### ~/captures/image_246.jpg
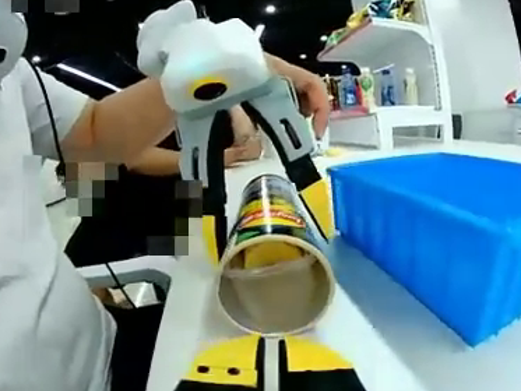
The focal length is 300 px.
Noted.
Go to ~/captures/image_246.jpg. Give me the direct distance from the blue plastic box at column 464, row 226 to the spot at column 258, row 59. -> ~0.160 m
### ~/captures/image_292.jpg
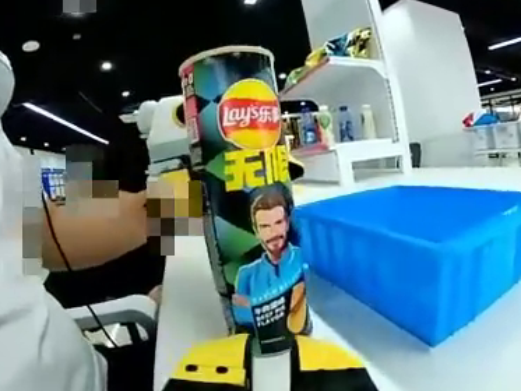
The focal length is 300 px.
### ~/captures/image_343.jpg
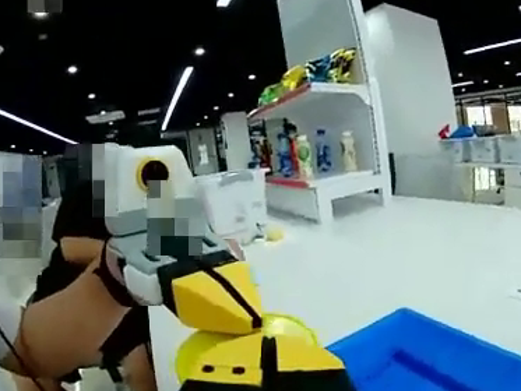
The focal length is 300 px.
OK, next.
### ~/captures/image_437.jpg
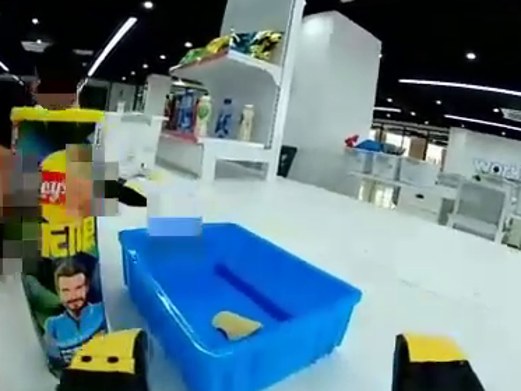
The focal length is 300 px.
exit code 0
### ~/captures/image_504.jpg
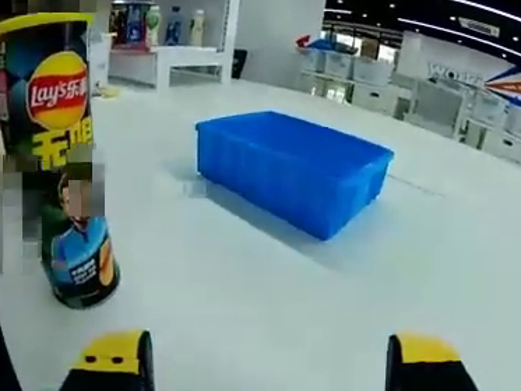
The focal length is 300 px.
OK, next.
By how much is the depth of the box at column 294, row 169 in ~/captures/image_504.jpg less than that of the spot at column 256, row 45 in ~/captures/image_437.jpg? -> 0.905 m
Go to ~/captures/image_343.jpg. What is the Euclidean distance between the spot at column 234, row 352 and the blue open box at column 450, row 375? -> ~0.324 m
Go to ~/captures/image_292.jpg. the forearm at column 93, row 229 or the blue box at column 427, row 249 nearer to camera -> The blue box
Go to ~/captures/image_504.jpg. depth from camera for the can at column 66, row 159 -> ~0.146 m
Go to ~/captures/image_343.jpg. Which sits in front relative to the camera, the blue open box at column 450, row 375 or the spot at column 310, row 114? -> The blue open box at column 450, row 375
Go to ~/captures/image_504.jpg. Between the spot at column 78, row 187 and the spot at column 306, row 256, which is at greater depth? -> The spot at column 306, row 256
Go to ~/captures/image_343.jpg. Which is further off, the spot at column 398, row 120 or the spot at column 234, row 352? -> The spot at column 398, row 120
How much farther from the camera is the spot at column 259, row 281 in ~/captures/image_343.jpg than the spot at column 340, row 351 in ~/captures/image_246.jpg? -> 0.538 m
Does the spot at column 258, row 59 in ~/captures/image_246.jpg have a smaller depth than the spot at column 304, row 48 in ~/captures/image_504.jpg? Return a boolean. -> True
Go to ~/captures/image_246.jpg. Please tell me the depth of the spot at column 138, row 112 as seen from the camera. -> ~0.326 m
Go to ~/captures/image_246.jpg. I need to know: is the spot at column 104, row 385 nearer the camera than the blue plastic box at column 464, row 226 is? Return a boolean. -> False
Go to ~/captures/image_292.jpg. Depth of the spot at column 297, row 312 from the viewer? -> ~0.185 m
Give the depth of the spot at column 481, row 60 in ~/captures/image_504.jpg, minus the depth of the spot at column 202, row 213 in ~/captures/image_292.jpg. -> 4.384 m
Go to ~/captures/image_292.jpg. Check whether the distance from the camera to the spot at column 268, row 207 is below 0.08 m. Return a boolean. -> False
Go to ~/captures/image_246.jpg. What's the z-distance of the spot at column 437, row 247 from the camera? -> ~0.142 m
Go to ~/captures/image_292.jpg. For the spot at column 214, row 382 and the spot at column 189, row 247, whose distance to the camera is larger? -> The spot at column 189, row 247
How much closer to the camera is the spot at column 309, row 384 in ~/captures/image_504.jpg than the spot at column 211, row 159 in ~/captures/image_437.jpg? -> 0.984 m
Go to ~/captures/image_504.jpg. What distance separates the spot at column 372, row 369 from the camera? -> ~0.172 m
